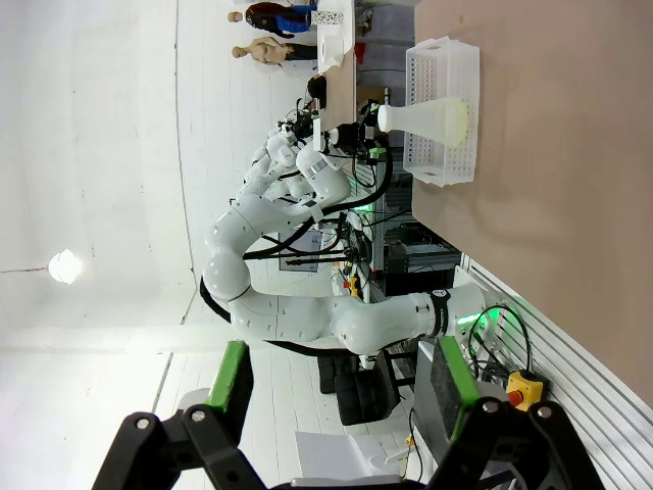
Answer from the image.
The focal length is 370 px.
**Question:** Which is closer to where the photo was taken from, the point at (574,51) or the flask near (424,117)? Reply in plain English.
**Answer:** It's the point at (574,51).

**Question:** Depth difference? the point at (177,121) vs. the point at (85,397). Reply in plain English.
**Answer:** Roughly 4.9 feet.

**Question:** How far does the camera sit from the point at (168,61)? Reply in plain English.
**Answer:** 12.2 feet.

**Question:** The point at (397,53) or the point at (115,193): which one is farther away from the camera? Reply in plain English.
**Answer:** The point at (115,193), it's more distant.

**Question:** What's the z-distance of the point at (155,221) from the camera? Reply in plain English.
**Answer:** Approximately 13.8 feet.

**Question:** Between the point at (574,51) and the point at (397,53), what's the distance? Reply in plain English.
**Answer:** About 10.7 feet, straight-line.

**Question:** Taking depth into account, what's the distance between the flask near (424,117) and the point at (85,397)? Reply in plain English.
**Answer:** I get 10.5 feet.

